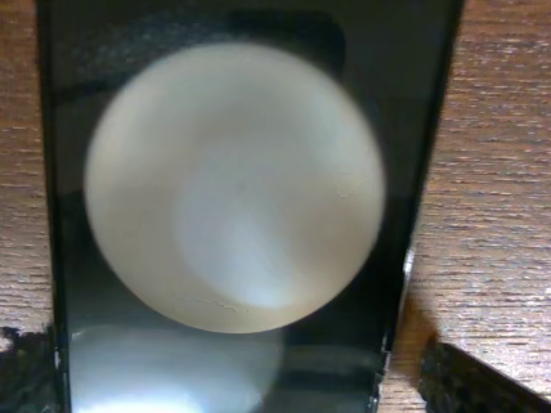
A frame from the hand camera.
[INFO] depth to the phone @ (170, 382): 4 in.
[INFO] the phone left-right relation to gripper: Left.
